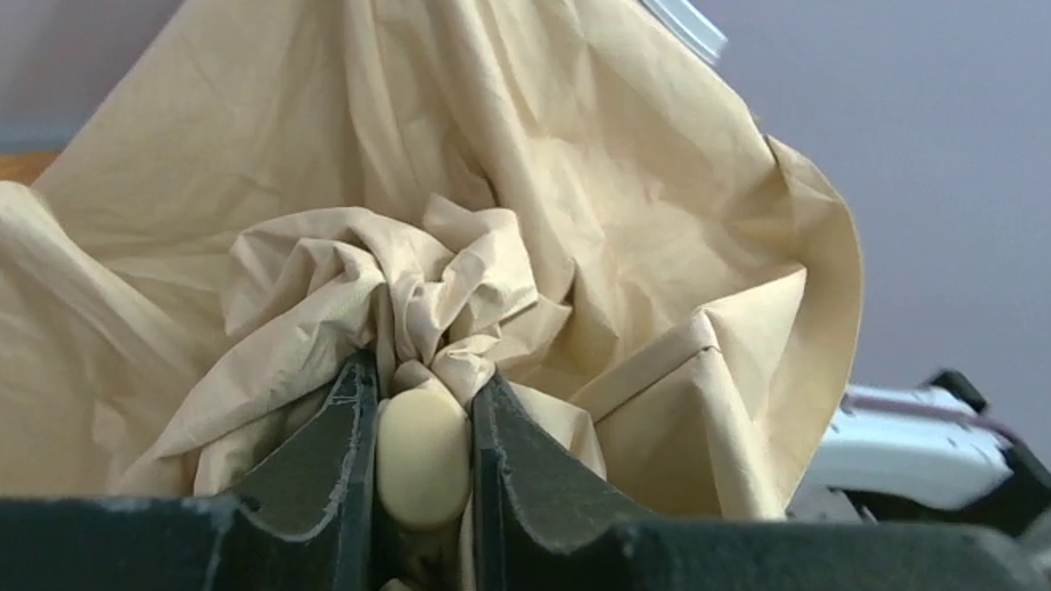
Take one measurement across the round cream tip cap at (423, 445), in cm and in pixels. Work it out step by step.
Actual size ≈ 2.4 cm
Edges: (423, 389), (423, 529)
Apparent size = 529 - 389 = 140 px
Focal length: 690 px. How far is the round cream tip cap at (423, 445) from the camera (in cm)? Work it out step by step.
Depth = focal length × actual size / apparent size = 690 × 2.4 / 140 = 11.8 cm
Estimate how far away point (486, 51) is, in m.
0.192
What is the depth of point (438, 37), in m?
0.195
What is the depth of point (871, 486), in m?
0.413
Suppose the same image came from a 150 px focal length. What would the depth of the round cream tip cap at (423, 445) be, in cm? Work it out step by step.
Depth = focal length × actual size / apparent size = 150 × 2.4 / 140 = 2.6 cm
